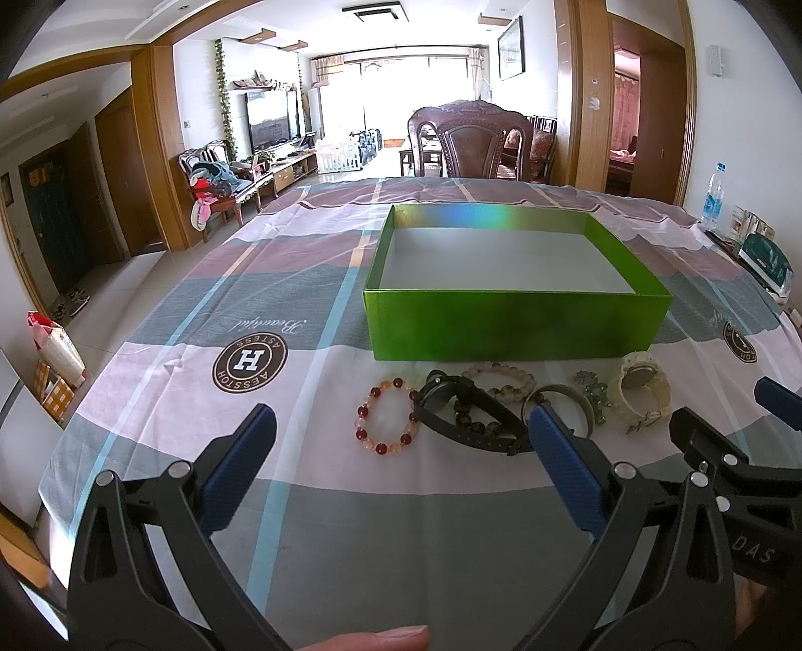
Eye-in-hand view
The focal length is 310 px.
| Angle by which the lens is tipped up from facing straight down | 50 deg |
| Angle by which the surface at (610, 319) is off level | 89 deg |
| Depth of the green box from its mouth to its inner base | 0.068 m |
